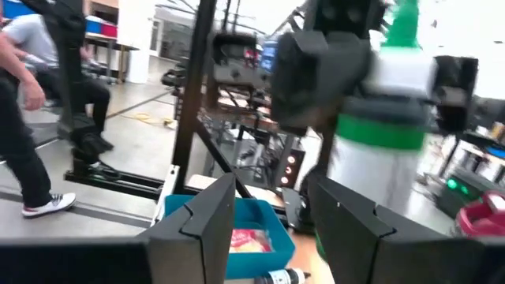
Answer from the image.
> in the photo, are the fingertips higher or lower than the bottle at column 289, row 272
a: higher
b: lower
a
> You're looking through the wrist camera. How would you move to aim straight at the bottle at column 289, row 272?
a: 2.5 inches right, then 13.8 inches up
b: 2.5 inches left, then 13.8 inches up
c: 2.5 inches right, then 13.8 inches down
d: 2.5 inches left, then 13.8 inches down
c
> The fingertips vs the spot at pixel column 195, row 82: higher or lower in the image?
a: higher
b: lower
b
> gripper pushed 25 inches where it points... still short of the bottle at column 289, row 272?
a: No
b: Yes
a
